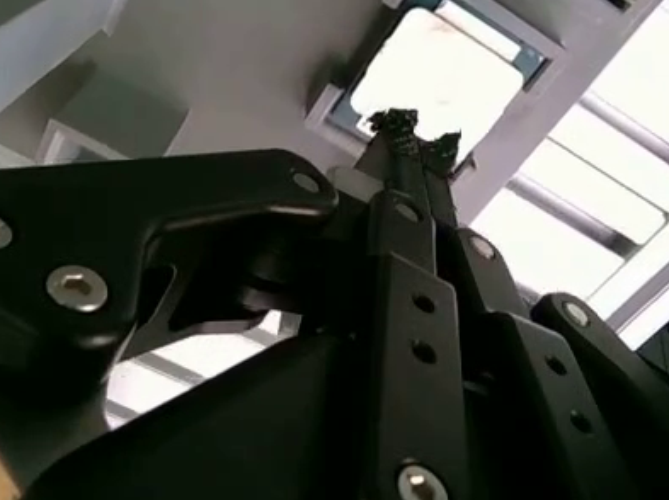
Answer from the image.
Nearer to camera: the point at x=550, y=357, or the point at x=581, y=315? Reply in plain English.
Between the point at x=550, y=357 and the point at x=581, y=315, the one that comes first in depth is the point at x=550, y=357.

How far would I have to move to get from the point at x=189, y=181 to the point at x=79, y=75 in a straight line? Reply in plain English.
The direct distance between the point at x=189, y=181 and the point at x=79, y=75 works out to 14.8 centimeters.

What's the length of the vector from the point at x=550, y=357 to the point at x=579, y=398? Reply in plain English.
A string stretched from the point at x=550, y=357 to the point at x=579, y=398 would measure 0.8 centimeters.

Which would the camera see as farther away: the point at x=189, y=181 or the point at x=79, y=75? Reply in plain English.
From the camera's viewpoint, the farther of the point at x=189, y=181 and the point at x=79, y=75 is the point at x=79, y=75.

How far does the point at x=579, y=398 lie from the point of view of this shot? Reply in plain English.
The depth at the point at x=579, y=398 is 9.0 centimeters.

